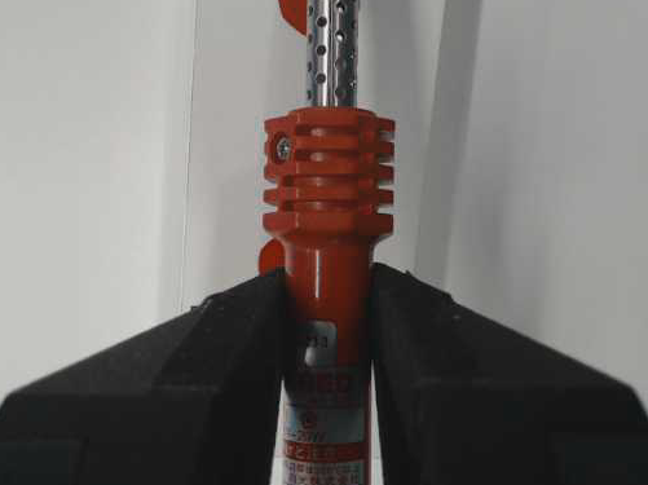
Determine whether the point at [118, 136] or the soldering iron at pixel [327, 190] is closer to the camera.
The soldering iron at pixel [327, 190]
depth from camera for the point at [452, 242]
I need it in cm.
22.1 centimetres
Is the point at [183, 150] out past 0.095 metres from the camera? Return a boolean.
True
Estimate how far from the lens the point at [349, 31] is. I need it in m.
0.154 metres
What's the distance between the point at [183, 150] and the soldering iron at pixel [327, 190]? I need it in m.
0.072 metres
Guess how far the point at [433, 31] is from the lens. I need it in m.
0.202 metres
